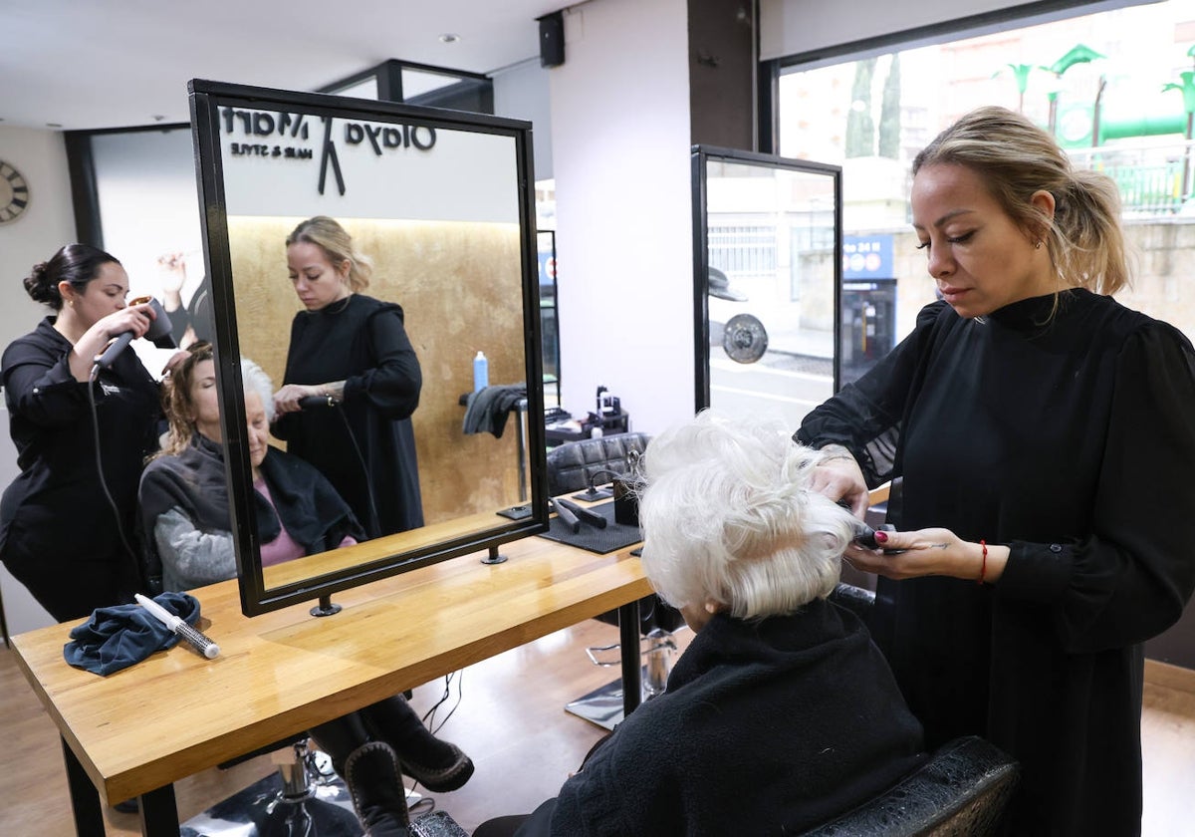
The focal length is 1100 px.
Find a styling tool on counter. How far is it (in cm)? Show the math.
Location: (179, 628)
Opposite edges: (133, 593), (219, 656)
Size in the image = √((219 − 133)² + (656 − 593)²) = 107 px
Real size ≈ 17.0 cm
Distance from the camera = focal length × real size ÷ size in the image = 1100 × 17.0 ÷ 107 = 174.8 cm
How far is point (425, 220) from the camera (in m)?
1.953
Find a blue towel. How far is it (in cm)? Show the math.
Location: (126, 634)
Opposite edges: (66, 658), (198, 605)
Size in the image = √((198 − 66)² + (658 − 605)²) = 142 px
Real size ≈ 23.0 cm
Distance from the camera = focal length × real size ÷ size in the image = 1100 × 23.0 ÷ 142 = 178.2 cm
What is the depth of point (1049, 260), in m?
1.558
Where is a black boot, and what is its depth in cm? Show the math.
Location: (417, 746)
Opposite edges: (368, 705), (462, 784)
Size in the image = √((462 − 368)² + (784 − 705)²) = 123 px
Real size ≈ 26.4 cm
Distance from the camera = focal length × real size ÷ size in the image = 1100 × 26.4 ÷ 123 = 236.1 cm
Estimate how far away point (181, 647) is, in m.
1.791
